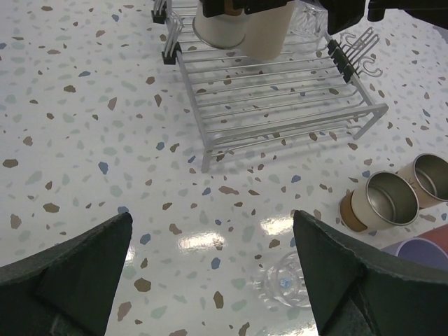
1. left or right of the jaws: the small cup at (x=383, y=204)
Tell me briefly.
I'm going with right.
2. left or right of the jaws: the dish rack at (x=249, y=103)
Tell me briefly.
I'm going with right.
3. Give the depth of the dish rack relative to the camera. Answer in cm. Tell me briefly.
About 49.8 cm.
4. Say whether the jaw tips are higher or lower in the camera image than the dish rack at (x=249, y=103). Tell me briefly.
In the camera image, the jaw tips appear lower than the dish rack at (x=249, y=103).
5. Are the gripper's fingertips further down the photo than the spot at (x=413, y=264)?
No.
